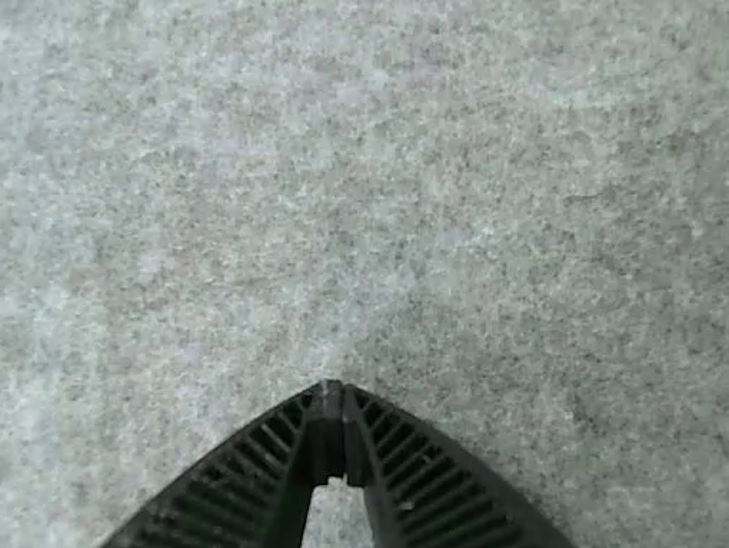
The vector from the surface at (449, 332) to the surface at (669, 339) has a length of 43 mm.
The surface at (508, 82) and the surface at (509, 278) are 41 mm apart.
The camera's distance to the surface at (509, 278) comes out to 132 mm.
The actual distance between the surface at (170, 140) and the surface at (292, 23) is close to 37 mm.
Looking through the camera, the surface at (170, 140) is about 146 mm away.
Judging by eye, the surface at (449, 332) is 133 mm from the camera.
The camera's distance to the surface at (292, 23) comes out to 144 mm.
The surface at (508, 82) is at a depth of 135 mm.
